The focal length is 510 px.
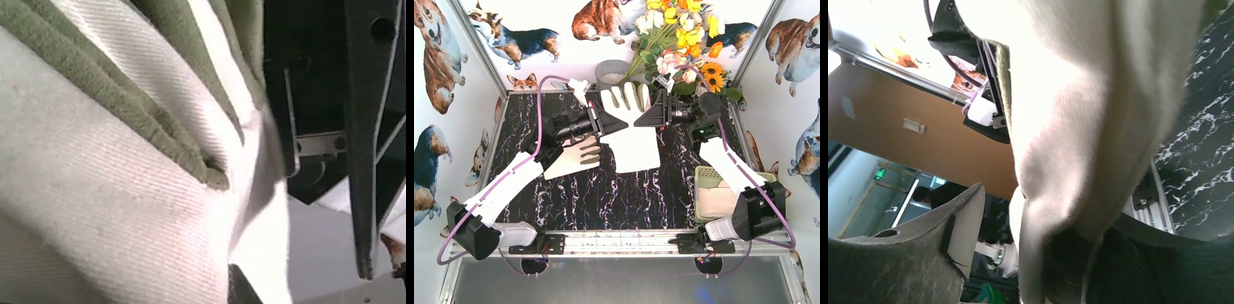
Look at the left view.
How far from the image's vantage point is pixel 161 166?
4.02 inches

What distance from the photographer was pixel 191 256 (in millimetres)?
95

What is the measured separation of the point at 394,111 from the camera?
19.8cm

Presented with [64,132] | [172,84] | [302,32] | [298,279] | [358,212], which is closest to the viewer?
[64,132]

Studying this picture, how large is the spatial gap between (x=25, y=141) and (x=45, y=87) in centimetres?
1.1

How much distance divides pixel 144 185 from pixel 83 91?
0.069 feet

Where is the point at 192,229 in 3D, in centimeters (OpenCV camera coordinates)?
(-0.2, 1.5, 10.0)

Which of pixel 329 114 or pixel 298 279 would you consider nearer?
pixel 329 114

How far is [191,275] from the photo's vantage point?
0.305 ft

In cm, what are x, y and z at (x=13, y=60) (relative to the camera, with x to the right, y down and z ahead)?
(-3.4, -1.6, 9.4)

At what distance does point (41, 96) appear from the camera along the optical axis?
9.4cm

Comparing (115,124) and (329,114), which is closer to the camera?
(115,124)

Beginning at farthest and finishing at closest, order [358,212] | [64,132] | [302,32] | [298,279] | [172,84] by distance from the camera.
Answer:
[298,279] → [302,32] → [358,212] → [172,84] → [64,132]

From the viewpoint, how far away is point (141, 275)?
0.289 feet

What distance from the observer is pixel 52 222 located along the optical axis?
0.290 ft

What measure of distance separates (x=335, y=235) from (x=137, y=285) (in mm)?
758

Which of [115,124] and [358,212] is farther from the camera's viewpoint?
[358,212]

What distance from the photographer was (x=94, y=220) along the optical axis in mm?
90

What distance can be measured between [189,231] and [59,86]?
3.6 cm

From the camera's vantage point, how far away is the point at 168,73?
11.8 centimetres

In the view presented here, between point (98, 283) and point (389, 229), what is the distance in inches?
12.75

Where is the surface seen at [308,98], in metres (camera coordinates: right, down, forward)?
(0.045, -0.023, 0.222)

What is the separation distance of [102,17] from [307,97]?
0.128 metres
